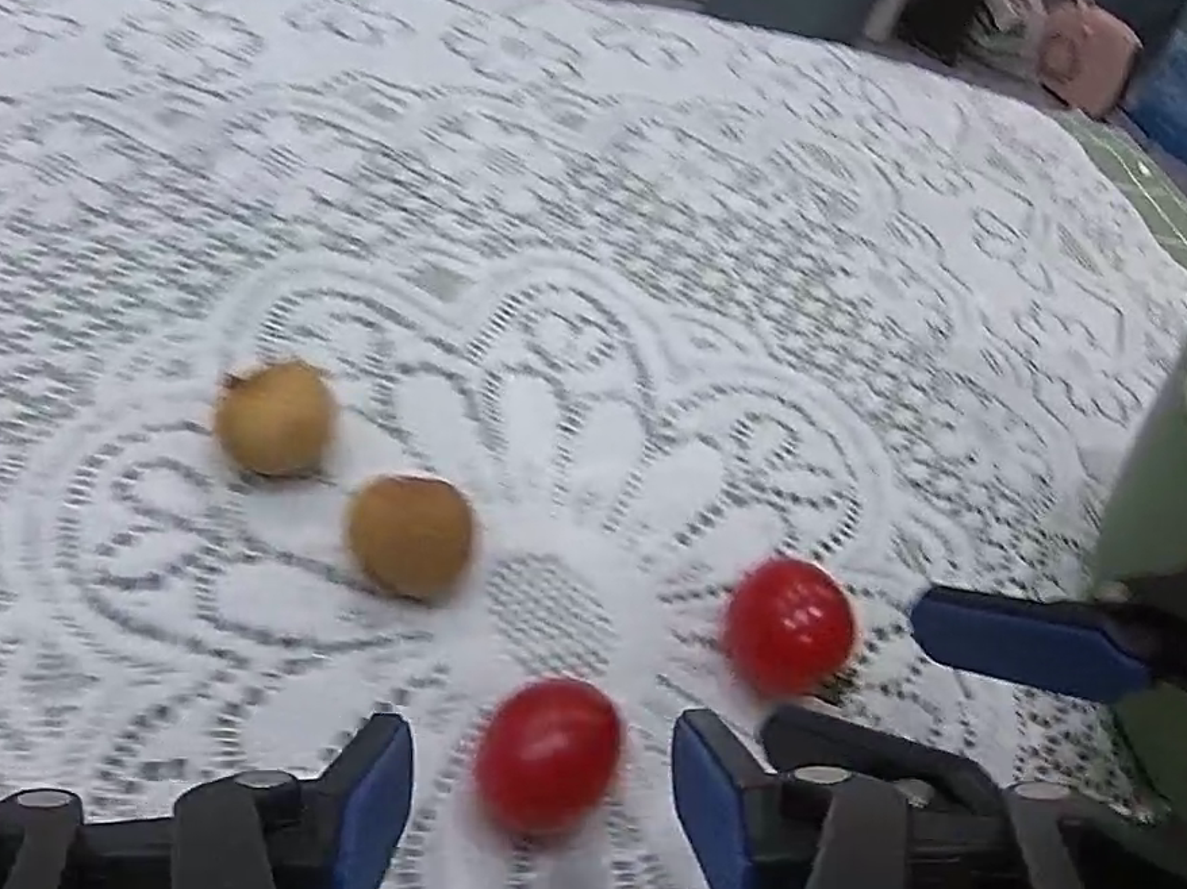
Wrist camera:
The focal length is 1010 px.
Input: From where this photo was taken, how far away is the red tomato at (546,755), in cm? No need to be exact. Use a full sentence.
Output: Along the camera's viewing axis, the red tomato at (546,755) is 18 centimeters out.
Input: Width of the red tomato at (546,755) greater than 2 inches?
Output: No.
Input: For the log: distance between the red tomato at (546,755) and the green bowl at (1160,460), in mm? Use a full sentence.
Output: The green bowl at (1160,460) lies at a distance from the red tomato at (546,755) of about 177 millimeters.
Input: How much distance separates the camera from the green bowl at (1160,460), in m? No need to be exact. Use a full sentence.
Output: Measured from the camera, the green bowl at (1160,460) is 0.23 meters away.
